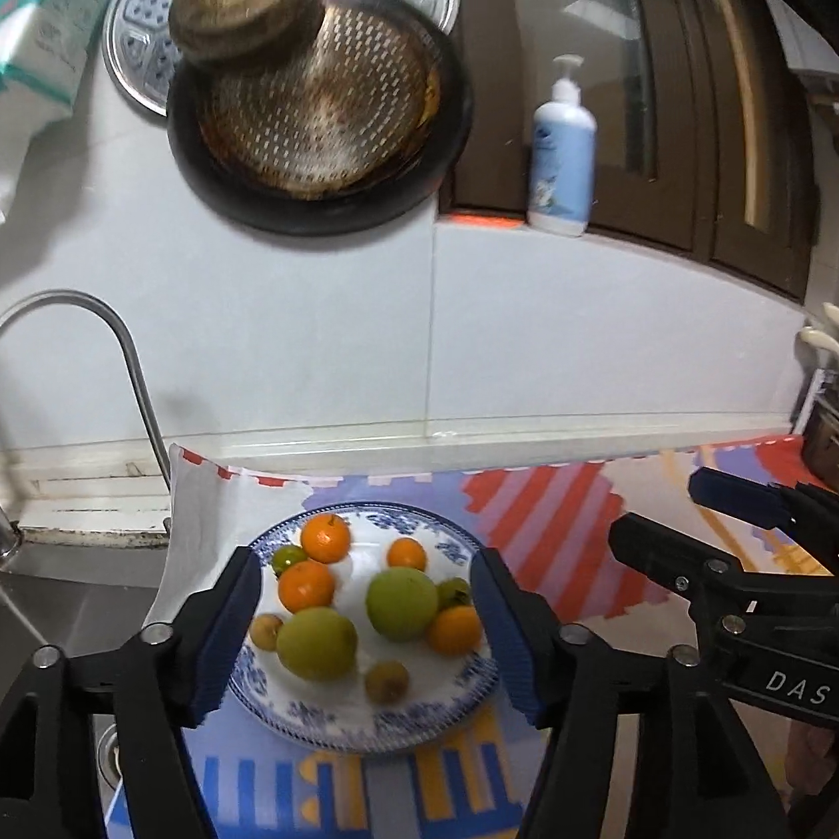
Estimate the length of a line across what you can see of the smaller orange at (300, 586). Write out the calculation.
True size ~ 3.9 cm
Edges: (278, 591), (333, 579)
Size in pixels = sqrt((333 - 278)**2 + (591 - 579)**2) = 56 px
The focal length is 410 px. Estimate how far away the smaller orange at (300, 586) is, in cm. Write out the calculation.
Distance = focal length * true size / size in pixels = 410 * 3.9 / 56 = 28.6 cm
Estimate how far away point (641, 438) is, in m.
0.41
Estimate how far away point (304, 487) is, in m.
0.39
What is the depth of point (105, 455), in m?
0.38
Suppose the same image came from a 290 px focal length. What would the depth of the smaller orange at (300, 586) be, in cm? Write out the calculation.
Distance = focal length * true size / size in pixels = 290 * 3.9 / 56 = 20.2 cm
